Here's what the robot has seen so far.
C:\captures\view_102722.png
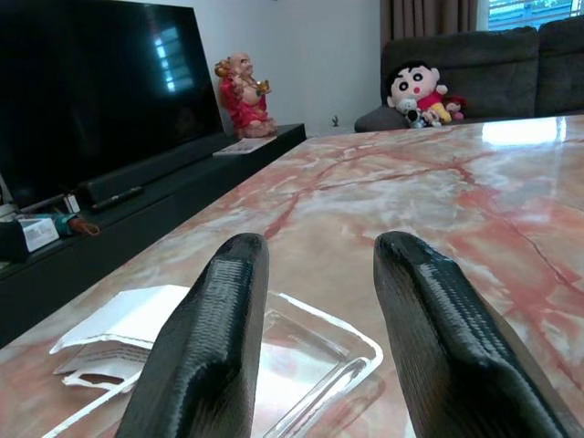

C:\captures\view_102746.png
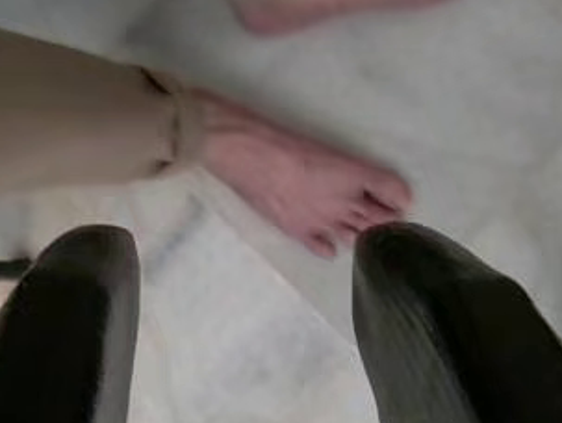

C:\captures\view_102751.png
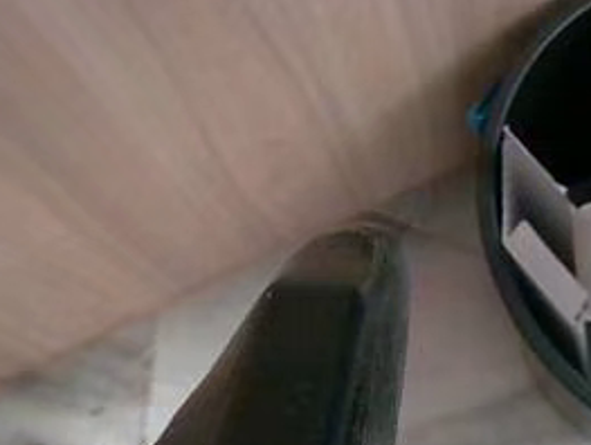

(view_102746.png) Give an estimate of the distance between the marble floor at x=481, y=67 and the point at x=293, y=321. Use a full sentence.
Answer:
Between the marble floor at x=481, y=67 and the point at x=293, y=321, the distance is 10.8 inches.
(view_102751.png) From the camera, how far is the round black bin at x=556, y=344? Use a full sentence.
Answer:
The camera's distance to the round black bin at x=556, y=344 comes out to 18.0 inches.
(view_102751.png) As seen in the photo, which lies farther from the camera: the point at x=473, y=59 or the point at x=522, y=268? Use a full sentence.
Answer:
When the point at x=473, y=59 and the point at x=522, y=268 are compared by camera distance, the farther is the point at x=473, y=59.
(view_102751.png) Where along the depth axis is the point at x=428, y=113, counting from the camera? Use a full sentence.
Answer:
The point at x=428, y=113 appears at a camera distance of 22.5 inches.
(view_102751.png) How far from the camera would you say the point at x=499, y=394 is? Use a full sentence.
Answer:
Judging by eye, the point at x=499, y=394 is 27.5 inches from the camera.
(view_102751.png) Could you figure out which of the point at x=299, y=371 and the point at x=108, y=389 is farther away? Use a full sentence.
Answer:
Looking at the point at x=299, y=371 and the point at x=108, y=389, the one further back is the point at x=108, y=389.
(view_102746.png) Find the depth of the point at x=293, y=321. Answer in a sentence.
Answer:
The camera's distance to the point at x=293, y=321 comes out to 27.0 inches.
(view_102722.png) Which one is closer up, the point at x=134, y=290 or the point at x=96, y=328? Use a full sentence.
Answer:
The point at x=134, y=290 and the point at x=96, y=328 differ in depth, and the closer of them is the point at x=96, y=328.
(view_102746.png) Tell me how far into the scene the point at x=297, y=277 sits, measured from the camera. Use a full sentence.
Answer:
The camera sees the point at x=297, y=277 at a depth of 27.0 inches.
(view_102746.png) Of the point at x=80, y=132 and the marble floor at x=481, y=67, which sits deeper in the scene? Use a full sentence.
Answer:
Of the point at x=80, y=132 and the marble floor at x=481, y=67, the camera is farther from the marble floor at x=481, y=67.
